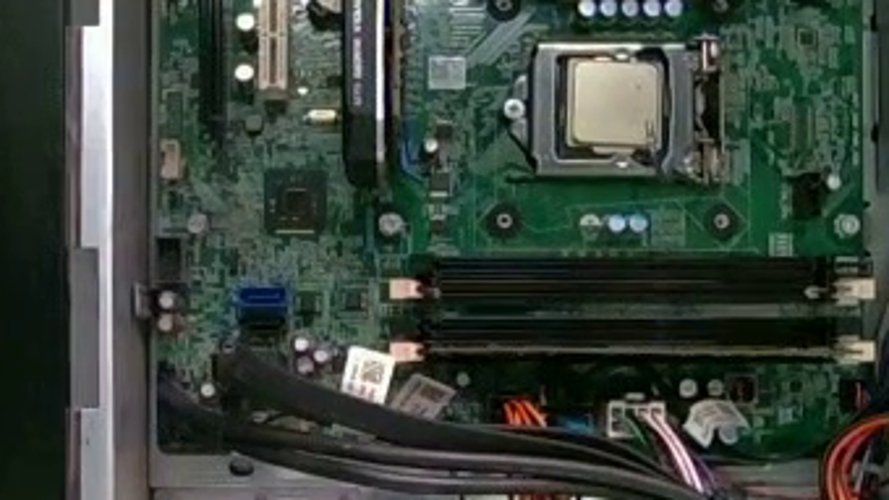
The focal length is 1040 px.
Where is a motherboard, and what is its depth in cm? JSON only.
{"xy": [511, 85], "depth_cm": 35.3}
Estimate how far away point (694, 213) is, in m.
0.353
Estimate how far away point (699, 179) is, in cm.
34.9
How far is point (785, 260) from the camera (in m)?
0.346
